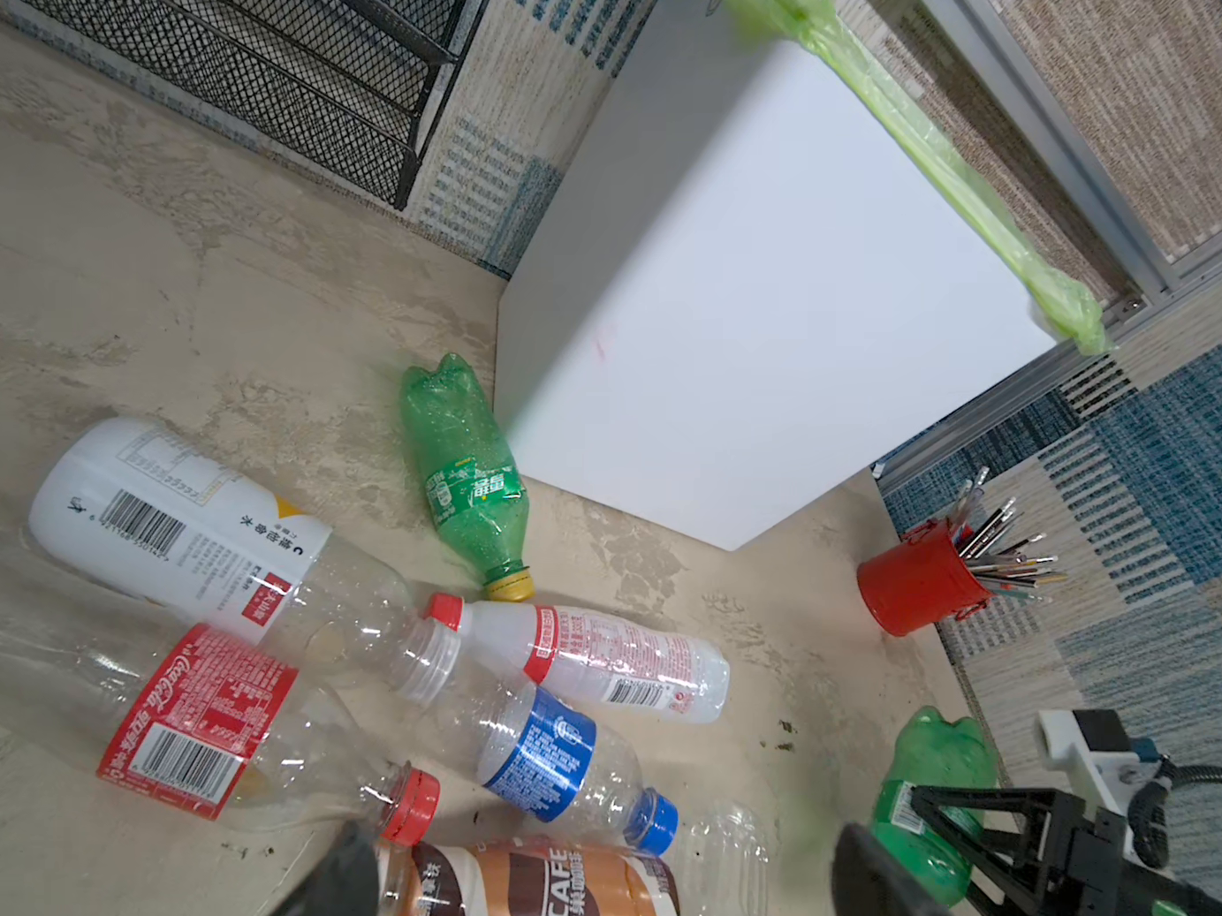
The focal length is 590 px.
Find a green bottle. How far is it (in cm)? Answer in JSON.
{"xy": [475, 491], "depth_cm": 37.3}
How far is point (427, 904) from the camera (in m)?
0.260
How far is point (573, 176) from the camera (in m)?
0.466
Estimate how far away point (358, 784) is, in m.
0.263
